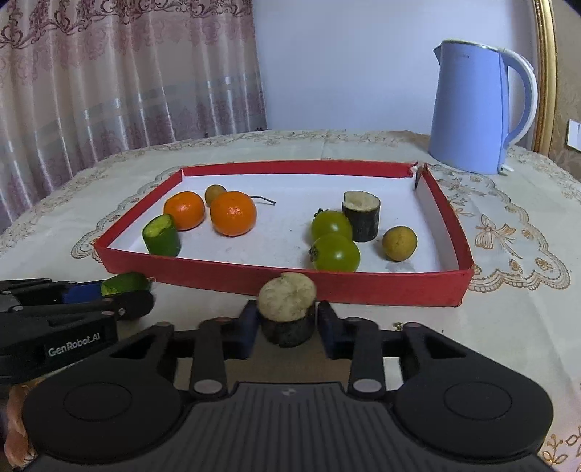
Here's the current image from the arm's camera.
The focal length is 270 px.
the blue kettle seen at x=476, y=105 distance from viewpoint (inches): 13
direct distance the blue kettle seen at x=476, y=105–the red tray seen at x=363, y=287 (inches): 16
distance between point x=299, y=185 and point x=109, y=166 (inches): 22
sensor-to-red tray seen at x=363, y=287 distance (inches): 6
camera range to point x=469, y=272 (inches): 6
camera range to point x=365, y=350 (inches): 3
